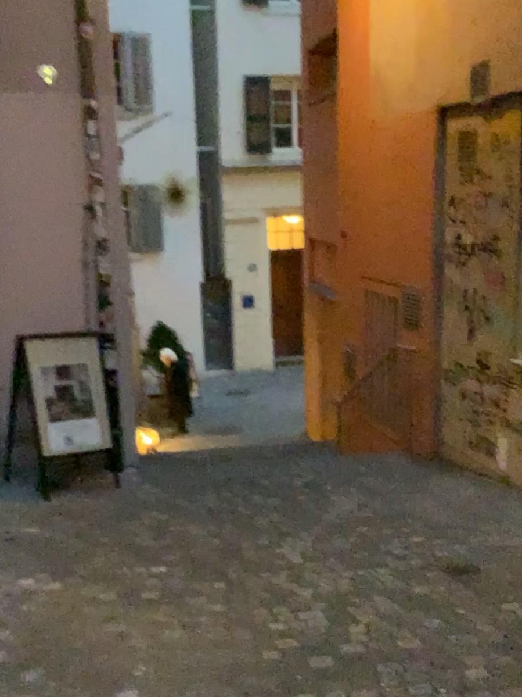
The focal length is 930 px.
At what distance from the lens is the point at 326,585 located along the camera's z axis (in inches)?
172

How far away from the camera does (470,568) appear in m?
4.50

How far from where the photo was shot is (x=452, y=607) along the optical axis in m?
3.99

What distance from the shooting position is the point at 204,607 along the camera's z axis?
4154mm

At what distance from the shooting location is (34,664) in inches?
139

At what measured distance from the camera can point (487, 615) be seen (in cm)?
386

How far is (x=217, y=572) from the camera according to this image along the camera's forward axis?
4.63 metres
